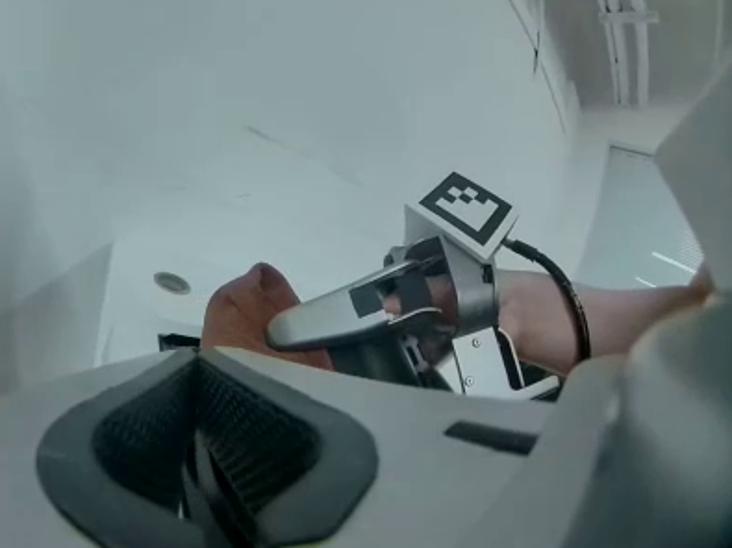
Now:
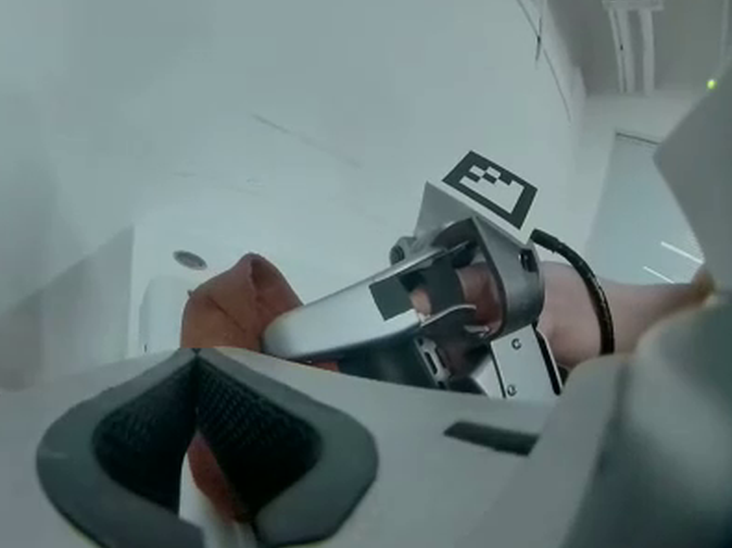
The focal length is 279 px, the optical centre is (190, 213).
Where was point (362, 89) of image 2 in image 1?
[357, 101]
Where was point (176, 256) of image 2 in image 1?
[157, 278]
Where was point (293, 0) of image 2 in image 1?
[287, 7]
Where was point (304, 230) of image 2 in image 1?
[295, 249]
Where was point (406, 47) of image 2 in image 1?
[403, 58]
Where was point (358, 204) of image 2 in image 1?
[352, 221]
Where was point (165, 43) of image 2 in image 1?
[150, 47]
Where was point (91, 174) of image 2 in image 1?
[68, 186]
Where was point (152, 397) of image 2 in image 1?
on the gripper
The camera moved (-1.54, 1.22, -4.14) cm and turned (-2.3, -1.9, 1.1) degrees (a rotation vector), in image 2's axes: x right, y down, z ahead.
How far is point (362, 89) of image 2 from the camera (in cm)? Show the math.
In image 1: (357, 101)
Lens distortion: too large to triangulate
Estimated depth ≈ 60.1 cm
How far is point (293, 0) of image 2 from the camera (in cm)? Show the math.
In image 1: (287, 7)
Lens distortion: too large to triangulate
Estimated depth ≈ 51.5 cm
